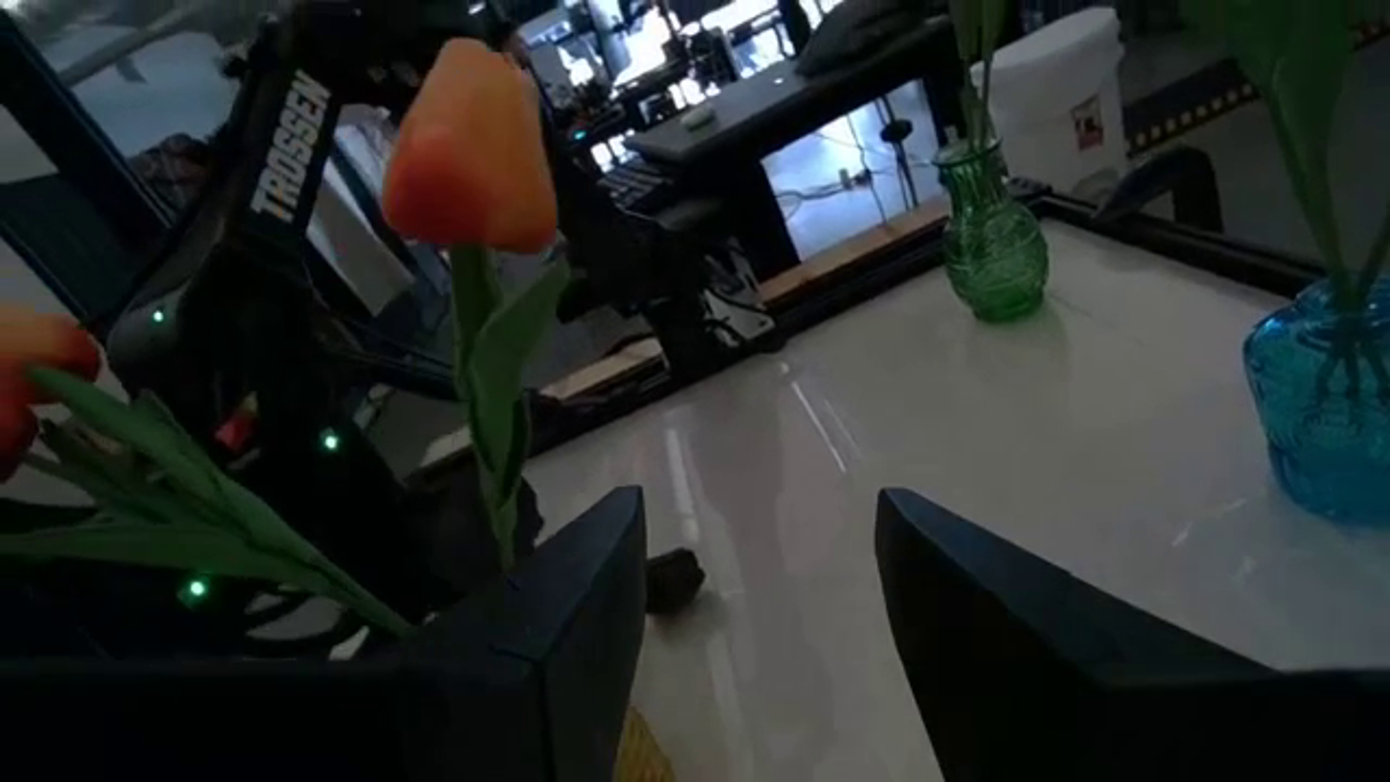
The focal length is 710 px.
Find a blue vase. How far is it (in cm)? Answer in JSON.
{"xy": [1315, 346], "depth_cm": 27.8}
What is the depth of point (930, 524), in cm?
9.0
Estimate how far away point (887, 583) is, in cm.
10.0
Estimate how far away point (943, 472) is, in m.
0.436
